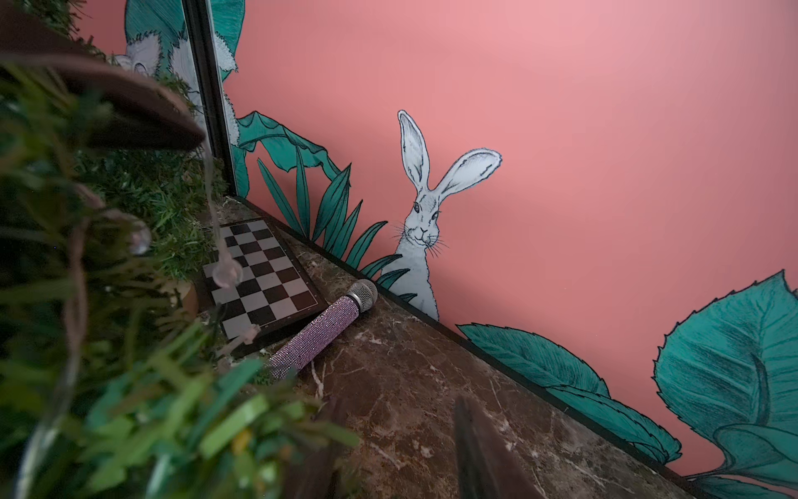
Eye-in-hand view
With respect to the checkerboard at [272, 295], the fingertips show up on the right side of the frame.
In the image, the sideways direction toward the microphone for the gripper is left.
